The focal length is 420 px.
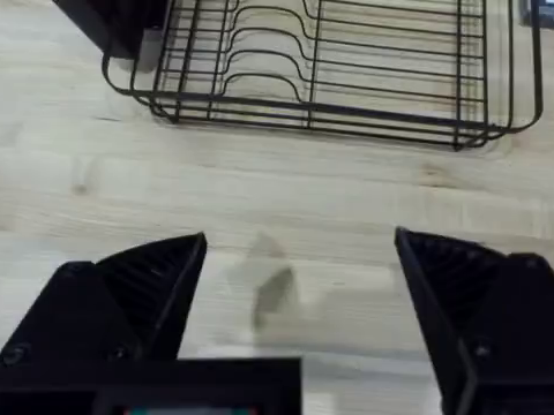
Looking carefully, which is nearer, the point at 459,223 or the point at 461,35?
the point at 459,223

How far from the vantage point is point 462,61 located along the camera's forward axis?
47.9cm

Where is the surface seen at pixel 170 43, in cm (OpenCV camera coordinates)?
(-12.5, -19.4, 49.8)

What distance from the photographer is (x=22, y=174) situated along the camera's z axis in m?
0.468

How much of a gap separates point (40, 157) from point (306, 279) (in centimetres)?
31.8

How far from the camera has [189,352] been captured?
0.417 metres

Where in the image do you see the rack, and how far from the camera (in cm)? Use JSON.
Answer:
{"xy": [323, 63], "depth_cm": 48.6}

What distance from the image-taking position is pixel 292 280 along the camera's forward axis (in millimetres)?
429

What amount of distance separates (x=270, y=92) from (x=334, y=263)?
8.11 inches

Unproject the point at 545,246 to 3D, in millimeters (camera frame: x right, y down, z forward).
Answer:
(279, 40, 427)

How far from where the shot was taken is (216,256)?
438 mm

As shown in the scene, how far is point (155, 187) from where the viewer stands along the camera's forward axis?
1.505 feet

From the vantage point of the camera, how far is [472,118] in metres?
0.462

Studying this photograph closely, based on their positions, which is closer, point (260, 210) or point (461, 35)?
point (260, 210)

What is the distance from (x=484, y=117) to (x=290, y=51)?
0.766 feet

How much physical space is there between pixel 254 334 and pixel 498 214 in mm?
282

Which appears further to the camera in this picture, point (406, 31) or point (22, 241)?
point (406, 31)

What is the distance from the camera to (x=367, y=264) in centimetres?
43.0
